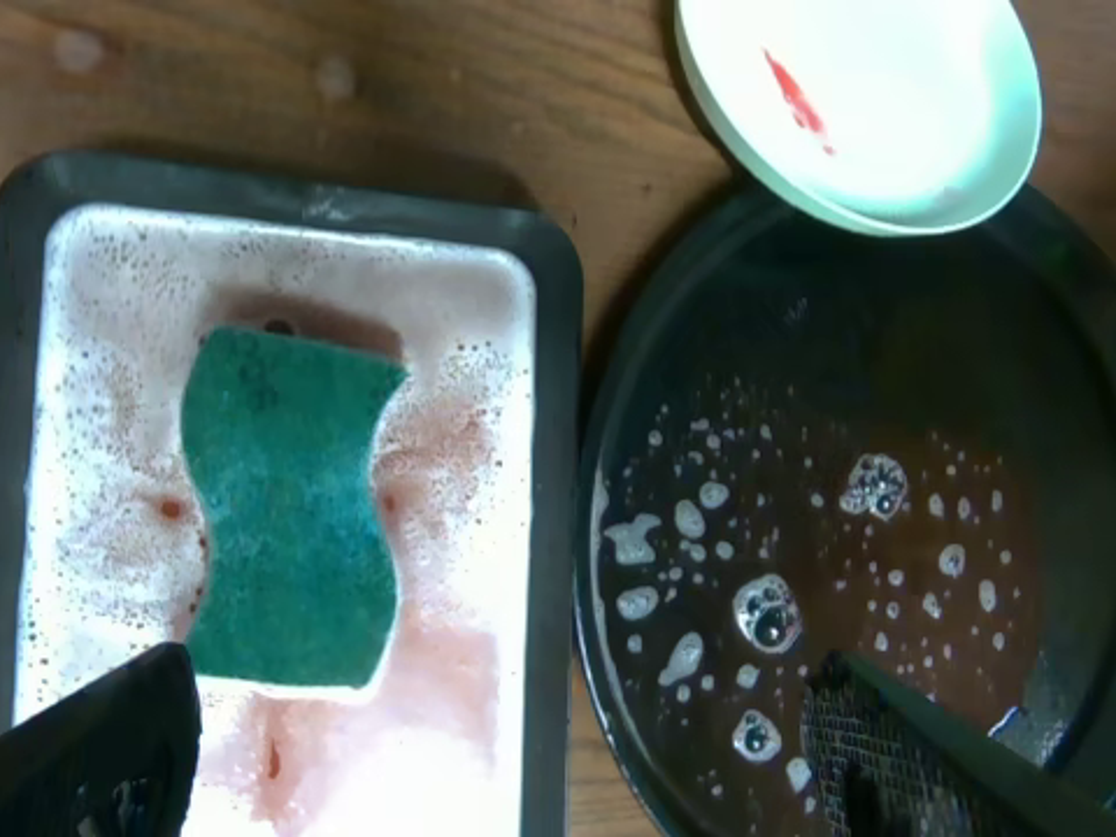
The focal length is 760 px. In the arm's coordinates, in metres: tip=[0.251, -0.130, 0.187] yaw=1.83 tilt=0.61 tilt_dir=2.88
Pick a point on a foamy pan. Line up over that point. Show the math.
Foamy pan: at (12, 468)
Going straight down, the gripper lands at: (335, 547)
Offset right in the picture ≈ -0.101 m
Offset up in the picture ≈ 0.026 m
Picture right, in the arm's axes = (cos(yaw), sin(yaw)) = (cos(1.83), sin(1.83)) = (-0.256, 0.967)
Picture up, in the arm's axes = (-sin(yaw), cos(yaw)) = (-0.967, -0.256)
Move = offset right × picture right + offset up × picture up = -0.101 × (-0.256, 0.967) + 0.026 × (-0.967, -0.256) = (0.001, -0.104) m
Goal = tip + move = (0.251, -0.130) + (0.001, -0.104) = (0.252, -0.234) m
Distance to move = √(0.001² + (-0.104)²) = 0.104 m
Lined up to begin with (within 0.02 m)? 0.104 ≥ 0.02, so no
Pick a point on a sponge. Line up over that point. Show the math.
Sponge: at (294, 510)
Going straight down, the gripper lands at: (335, 547)
Offset right in the picture ≈ -0.013 m
Offset up in the picture ≈ 0.013 m
Picture right, in the arm's axes = (cos(yaw), sin(yaw)) = (cos(1.83), sin(1.83)) = (-0.256, 0.967)
Picture up, in the arm's axes = (-sin(yaw), cos(yaw)) = (-0.967, -0.256)
Move = offset right × picture right + offset up × picture up = -0.013 × (-0.256, 0.967) + 0.013 × (-0.967, -0.256) = (-0.009, -0.016) m
Goal = tip + move = (0.251, -0.130) + (-0.009, -0.016) = (0.242, -0.146) m
Distance to move = √((-0.009)² + (-0.016)²) = 0.018 m
Lined up to begin with (within 0.02 m)? 0.018 < 0.02, so yes
